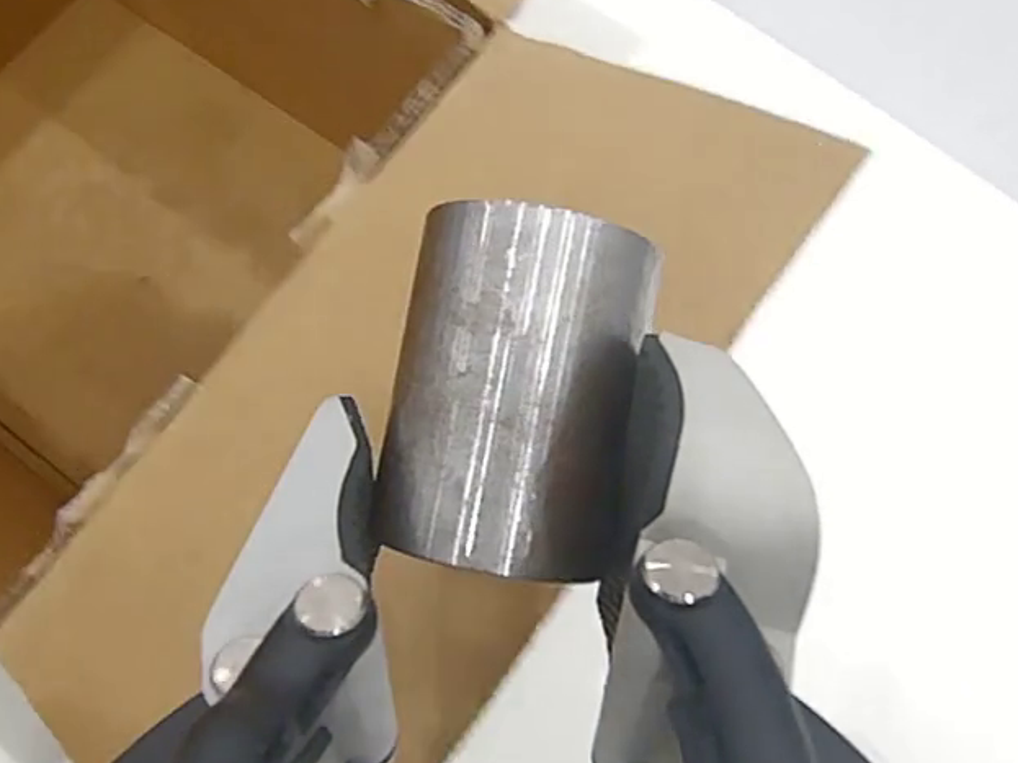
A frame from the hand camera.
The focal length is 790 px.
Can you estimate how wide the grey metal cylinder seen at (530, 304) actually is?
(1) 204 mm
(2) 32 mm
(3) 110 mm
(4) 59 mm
(2)
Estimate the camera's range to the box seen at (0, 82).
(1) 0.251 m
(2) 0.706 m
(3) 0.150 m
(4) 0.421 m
(4)
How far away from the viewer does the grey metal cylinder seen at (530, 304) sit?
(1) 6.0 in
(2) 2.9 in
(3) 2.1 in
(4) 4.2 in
(4)
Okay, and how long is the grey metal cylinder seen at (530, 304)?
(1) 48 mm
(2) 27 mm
(1)
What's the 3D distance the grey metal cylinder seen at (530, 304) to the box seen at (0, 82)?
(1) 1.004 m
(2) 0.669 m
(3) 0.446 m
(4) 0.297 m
(3)
